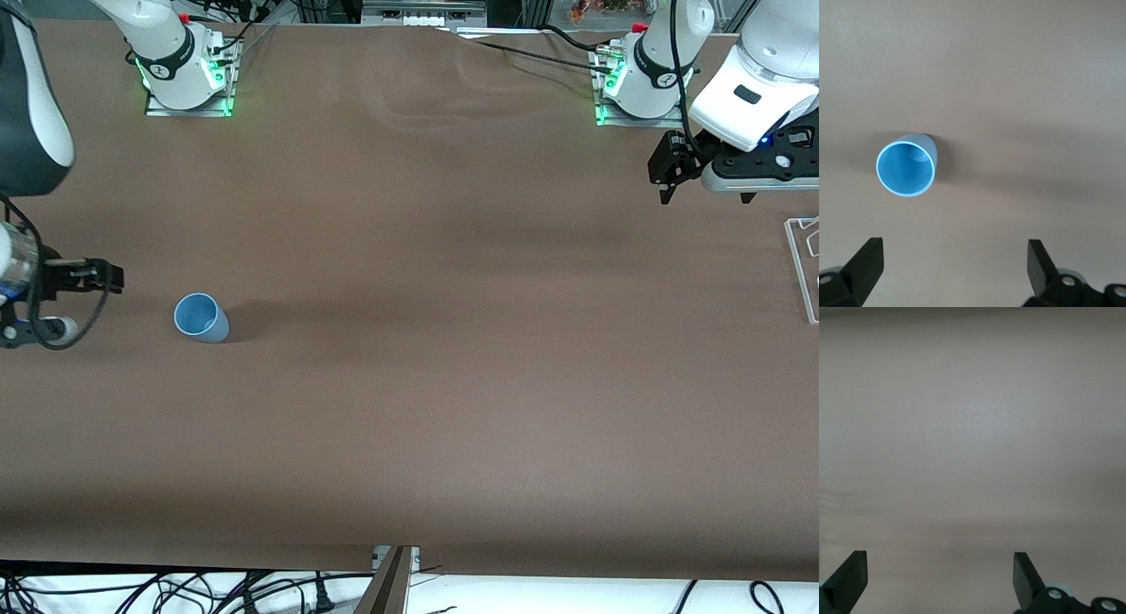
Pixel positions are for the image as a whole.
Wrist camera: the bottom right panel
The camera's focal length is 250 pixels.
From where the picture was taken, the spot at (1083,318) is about 57 cm away.
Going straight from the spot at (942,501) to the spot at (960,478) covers 7 cm.
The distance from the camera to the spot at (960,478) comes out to 59 cm.
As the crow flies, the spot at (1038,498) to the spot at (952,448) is 23 cm.
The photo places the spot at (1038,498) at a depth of 58 cm.
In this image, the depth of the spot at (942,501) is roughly 60 cm.
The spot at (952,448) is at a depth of 59 cm.
